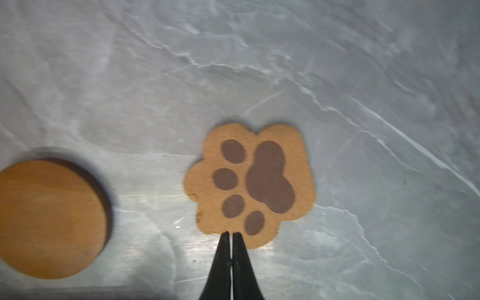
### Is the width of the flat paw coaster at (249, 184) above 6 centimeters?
Yep

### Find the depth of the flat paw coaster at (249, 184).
161 millimeters

